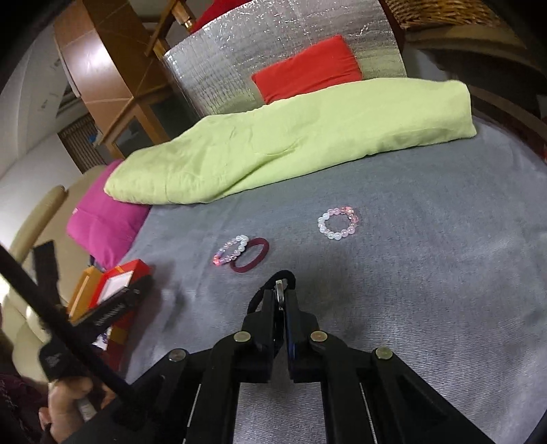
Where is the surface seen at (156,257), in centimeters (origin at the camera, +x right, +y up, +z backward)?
(-23.9, -3.3, -36.7)

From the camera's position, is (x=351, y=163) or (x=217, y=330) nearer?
(x=217, y=330)

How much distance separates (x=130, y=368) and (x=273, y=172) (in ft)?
1.271

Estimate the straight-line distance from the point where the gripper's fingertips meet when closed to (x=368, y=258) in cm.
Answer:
9.7

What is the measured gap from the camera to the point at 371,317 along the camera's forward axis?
0.468ft

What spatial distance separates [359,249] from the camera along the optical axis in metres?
0.189

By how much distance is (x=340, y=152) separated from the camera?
0.290 metres

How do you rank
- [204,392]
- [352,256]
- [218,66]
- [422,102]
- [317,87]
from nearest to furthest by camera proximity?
[204,392]
[352,256]
[422,102]
[317,87]
[218,66]

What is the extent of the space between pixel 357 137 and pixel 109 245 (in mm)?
639

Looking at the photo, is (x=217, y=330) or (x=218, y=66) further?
(x=218, y=66)

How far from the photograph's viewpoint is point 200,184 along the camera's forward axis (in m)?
0.388

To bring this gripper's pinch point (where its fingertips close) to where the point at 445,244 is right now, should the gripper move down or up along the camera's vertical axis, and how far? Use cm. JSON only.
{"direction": "up", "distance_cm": 3.3}

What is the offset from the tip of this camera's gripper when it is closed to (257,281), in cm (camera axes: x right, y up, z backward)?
(-2.1, -0.7, -8.8)

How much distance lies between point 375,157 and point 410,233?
16.1 centimetres

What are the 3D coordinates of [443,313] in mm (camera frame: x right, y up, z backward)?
(126, -55, -115)

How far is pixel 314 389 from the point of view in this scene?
0.123 meters

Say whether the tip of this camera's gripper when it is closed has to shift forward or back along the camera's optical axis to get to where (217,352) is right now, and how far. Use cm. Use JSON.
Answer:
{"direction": "back", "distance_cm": 6.1}

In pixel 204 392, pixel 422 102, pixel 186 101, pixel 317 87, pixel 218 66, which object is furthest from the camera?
pixel 186 101

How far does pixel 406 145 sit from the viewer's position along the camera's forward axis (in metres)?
0.255

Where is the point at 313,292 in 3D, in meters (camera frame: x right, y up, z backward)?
(0.032, -0.046, -0.181)

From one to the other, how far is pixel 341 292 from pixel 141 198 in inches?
19.85

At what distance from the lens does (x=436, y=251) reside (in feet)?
0.489

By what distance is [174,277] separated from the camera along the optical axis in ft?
0.974

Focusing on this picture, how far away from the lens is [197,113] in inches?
33.66

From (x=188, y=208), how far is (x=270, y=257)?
0.307 meters

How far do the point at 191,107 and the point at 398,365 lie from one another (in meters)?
1.141
